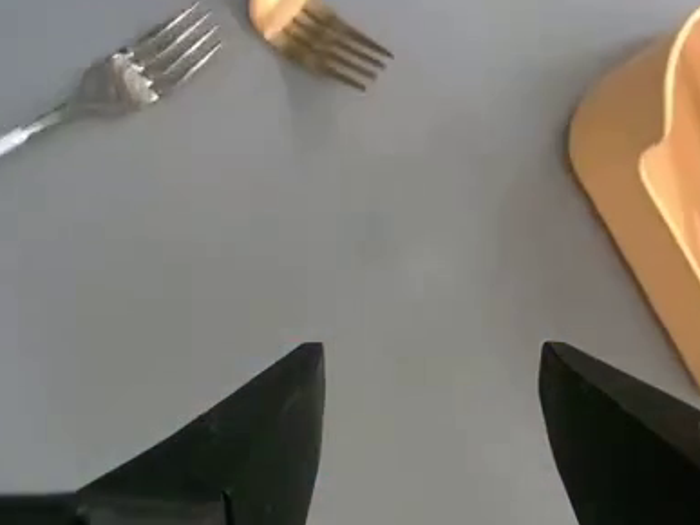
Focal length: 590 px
[INFO] estimated depth of the spot at x=534, y=76: 26.6 centimetres
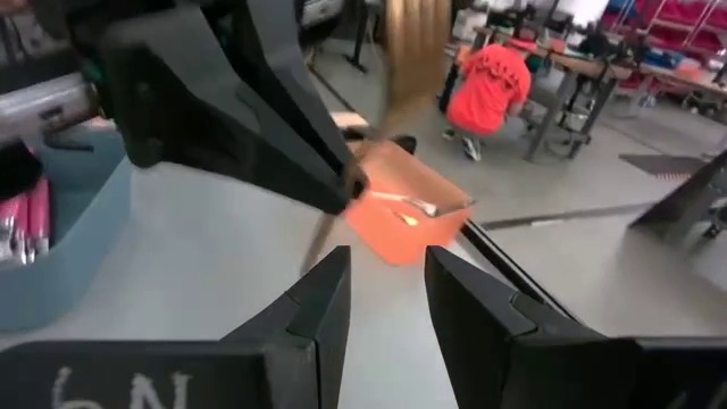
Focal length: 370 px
[INFO] estimated depth of the spot at x=687, y=188: 223.1 centimetres
